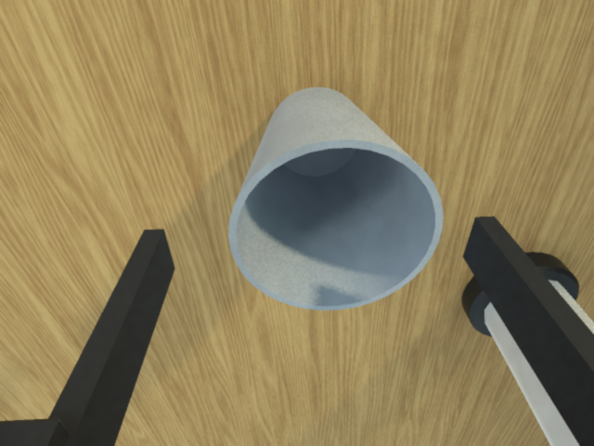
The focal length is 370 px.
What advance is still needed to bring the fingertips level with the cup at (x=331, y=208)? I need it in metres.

about 0.088m

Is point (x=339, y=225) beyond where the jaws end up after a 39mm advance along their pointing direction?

yes

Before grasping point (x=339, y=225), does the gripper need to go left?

no

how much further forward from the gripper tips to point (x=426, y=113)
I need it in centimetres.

about 12.6cm

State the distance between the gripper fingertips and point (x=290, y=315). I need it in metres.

about 0.226m

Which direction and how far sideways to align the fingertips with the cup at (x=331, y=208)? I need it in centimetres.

right: 1.6cm

